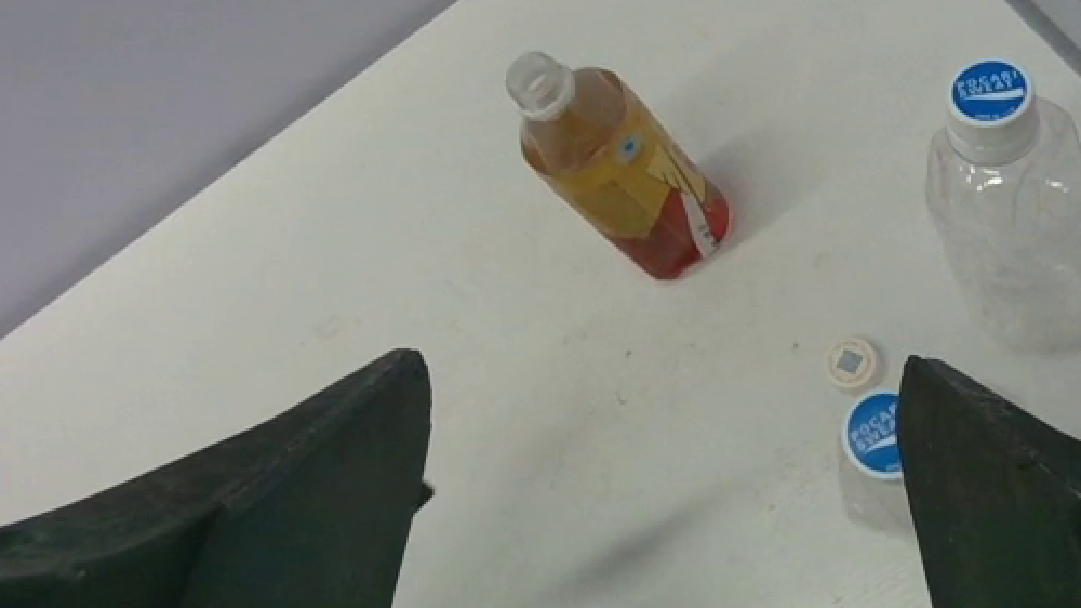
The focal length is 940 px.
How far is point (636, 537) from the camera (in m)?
0.532
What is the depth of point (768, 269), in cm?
56.6
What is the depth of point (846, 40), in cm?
60.8
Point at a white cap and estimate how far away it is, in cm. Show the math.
Pixel: (993, 124)
Edges: (993, 61), (993, 165)
Size in the image = 165 - 61 = 104 px
True size ≈ 3.5 cm
Distance from the camera = focal length × true size / size in the image = 940 × 3.5 / 104 = 31.6 cm
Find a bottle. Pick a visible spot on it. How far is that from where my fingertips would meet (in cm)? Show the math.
Where the fingertips would meet: at (659, 367), depth ≈ 14.9 cm
Bottle: at (606, 156), depth ≈ 47.1 cm
Forward = object depth - fingertip depth = 47.1 - 14.9 = 32.2 cm
Right of the fingertips ≈ -3.3 cm
Down from the fingertips ≈ -6.6 cm
Distance = √(forward² + right² + down²) = √(32.2² + (-3.3)² + (-6.6)²) = 33.0 cm
